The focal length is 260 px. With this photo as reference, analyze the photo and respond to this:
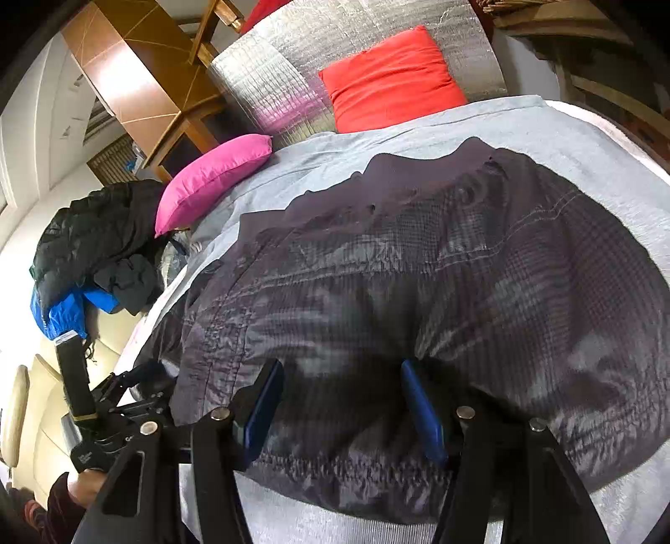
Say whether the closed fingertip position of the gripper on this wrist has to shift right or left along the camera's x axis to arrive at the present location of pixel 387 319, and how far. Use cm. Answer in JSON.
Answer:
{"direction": "right", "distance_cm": 2.2}

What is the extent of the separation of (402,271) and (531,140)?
32.2cm

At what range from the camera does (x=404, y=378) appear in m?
0.10

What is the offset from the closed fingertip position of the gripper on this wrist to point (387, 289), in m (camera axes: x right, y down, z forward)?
(0.023, -0.039, 0.000)

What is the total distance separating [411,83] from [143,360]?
843mm

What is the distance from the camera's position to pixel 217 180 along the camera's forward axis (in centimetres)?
55.1

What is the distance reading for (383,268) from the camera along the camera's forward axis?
137mm

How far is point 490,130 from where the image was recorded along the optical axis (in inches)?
11.94

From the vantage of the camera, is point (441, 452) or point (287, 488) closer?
point (441, 452)

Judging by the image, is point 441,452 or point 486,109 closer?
point 441,452

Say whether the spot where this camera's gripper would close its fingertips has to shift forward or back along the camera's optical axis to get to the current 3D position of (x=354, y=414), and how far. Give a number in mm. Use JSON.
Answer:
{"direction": "back", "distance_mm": 28}

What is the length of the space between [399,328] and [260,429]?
3.07 inches

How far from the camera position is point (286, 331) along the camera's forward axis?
0.429 ft

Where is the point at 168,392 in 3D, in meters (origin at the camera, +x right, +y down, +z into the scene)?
(-0.164, 0.094, 0.194)

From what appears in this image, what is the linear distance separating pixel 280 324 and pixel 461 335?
3.60 inches

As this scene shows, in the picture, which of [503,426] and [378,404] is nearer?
[503,426]

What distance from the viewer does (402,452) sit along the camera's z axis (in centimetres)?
8.5

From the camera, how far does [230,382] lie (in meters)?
0.13

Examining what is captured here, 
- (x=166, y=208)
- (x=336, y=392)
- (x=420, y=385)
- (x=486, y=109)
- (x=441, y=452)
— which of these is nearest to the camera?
(x=441, y=452)

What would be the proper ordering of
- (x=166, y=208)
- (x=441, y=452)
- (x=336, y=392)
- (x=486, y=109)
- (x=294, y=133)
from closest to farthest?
(x=441, y=452) < (x=336, y=392) < (x=486, y=109) < (x=166, y=208) < (x=294, y=133)

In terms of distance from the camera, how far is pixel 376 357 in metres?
0.12

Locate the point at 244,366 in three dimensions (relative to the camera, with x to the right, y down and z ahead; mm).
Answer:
(-52, 39, 130)

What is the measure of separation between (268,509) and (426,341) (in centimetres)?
16.3

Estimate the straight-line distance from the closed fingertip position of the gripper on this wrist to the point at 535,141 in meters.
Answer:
0.38

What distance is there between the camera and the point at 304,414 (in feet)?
0.34

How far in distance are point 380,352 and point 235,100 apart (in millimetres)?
1159

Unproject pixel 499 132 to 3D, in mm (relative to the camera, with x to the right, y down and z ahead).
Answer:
(251, -256, 287)
